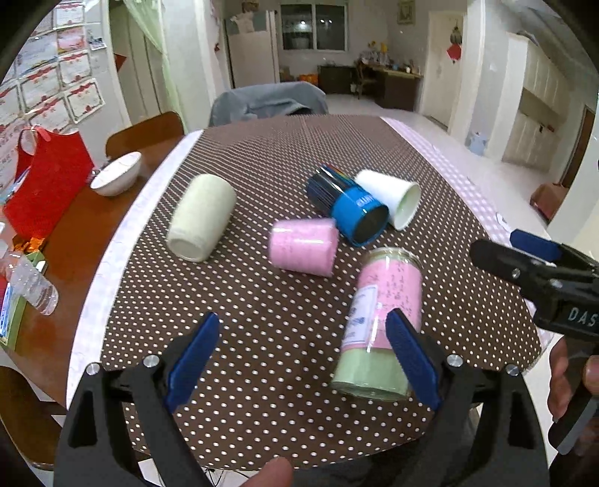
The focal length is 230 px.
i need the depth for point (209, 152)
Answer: 516 millimeters.
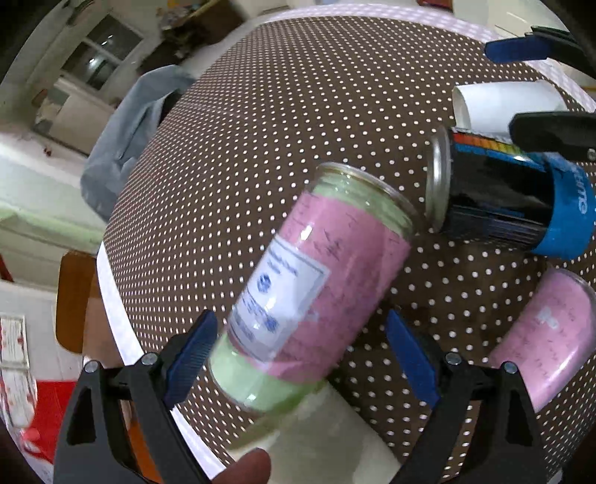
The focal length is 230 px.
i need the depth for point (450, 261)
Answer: 128 millimeters.
